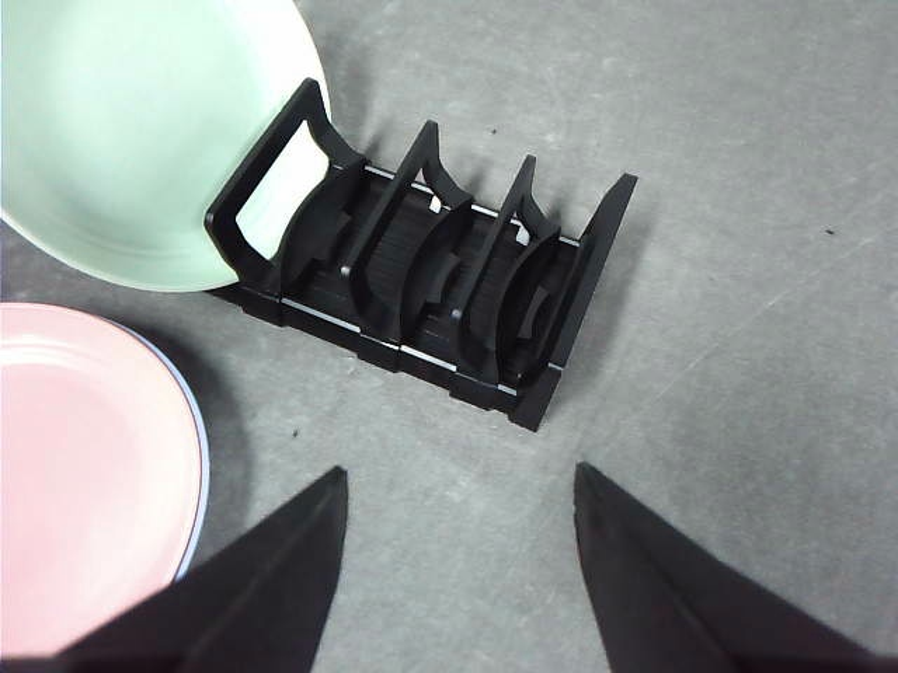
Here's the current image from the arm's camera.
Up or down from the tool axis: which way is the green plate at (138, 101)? up
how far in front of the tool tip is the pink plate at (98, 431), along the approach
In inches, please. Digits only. 6.8
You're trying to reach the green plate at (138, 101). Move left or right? left
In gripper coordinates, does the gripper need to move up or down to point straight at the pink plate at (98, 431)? down
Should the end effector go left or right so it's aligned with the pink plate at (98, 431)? left
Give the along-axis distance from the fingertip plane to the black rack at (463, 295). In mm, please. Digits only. 169
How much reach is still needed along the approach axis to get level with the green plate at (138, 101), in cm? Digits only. 24.0
